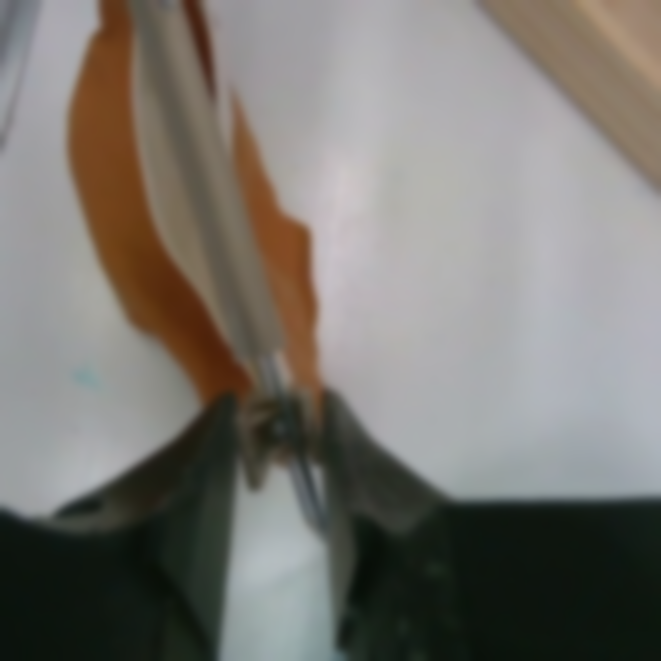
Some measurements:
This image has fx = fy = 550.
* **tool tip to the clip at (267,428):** 1 centimeter
